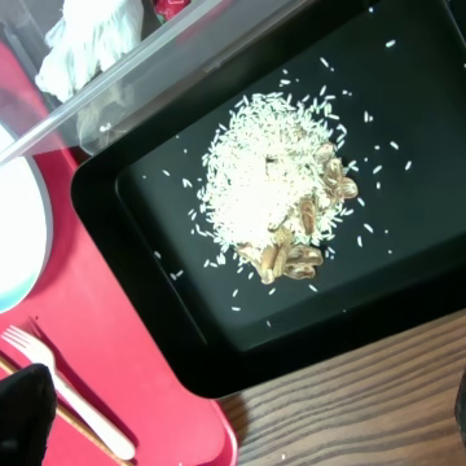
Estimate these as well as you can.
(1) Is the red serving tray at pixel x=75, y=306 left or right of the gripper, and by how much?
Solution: 15.3 centimeters left
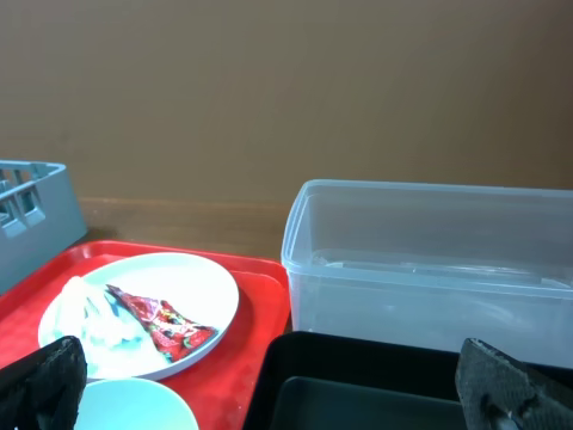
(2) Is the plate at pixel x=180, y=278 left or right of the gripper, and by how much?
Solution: 10.3 centimeters left
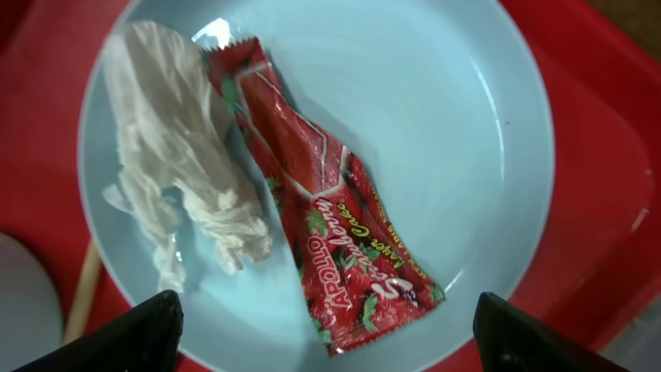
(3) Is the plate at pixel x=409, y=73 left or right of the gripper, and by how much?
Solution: 3.3 centimeters right
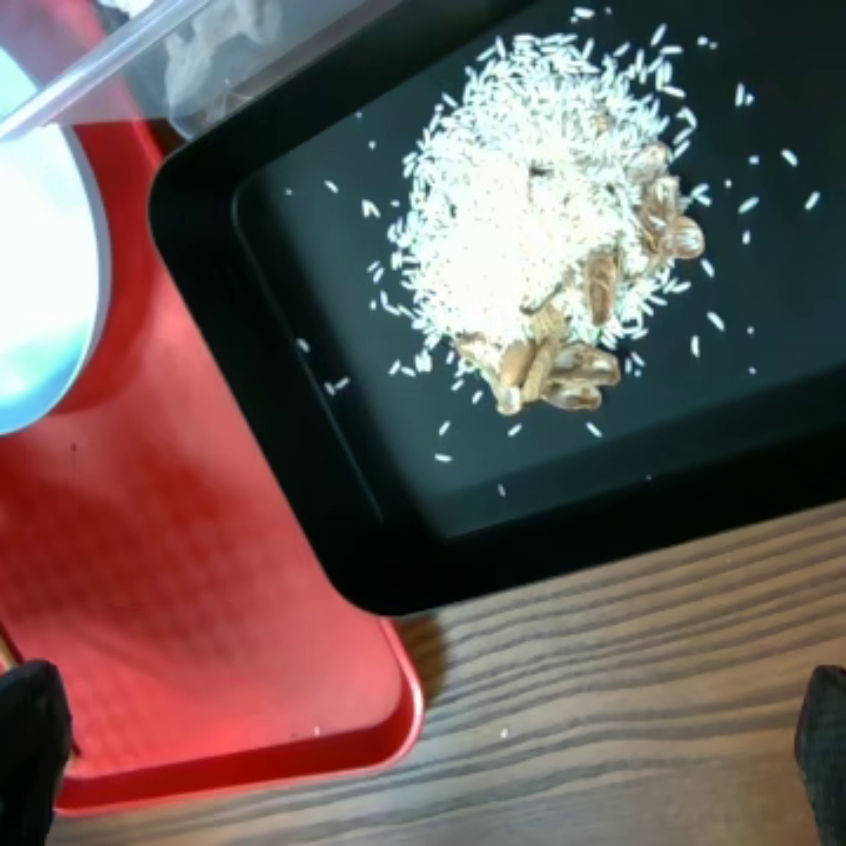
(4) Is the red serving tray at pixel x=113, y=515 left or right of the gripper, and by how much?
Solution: 15.7 centimeters left
